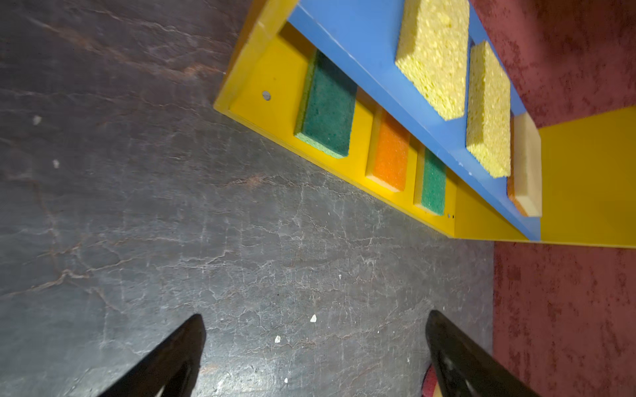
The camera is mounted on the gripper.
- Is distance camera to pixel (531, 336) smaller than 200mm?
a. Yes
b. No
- b
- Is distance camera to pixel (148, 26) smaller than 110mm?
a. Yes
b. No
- b
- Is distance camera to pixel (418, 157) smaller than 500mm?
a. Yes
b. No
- a
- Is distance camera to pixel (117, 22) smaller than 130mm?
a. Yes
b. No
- b
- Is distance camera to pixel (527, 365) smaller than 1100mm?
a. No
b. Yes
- b
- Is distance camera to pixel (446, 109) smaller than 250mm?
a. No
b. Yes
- b
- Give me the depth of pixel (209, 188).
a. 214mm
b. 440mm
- a
